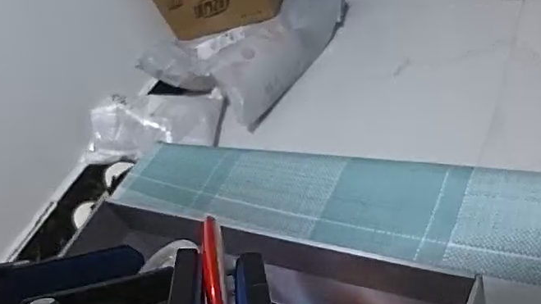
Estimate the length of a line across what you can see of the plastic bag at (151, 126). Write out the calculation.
Real size: about 27.5 cm
Endpoints: (92, 128), (218, 125)
Apparent size = sqrt((218 - 92)^2 + (128 - 125)^2) = 126 px
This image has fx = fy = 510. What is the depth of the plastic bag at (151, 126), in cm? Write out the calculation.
Distance = focal length * real size / apparent size = 510 * 27.5 / 126 = 111.3 cm
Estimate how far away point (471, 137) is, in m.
0.75
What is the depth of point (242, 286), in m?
0.10
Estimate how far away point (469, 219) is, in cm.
20.9
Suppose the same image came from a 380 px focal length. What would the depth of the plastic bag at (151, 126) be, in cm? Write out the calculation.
Distance = focal length * real size / apparent size = 380 * 27.5 / 126 = 82.9 cm
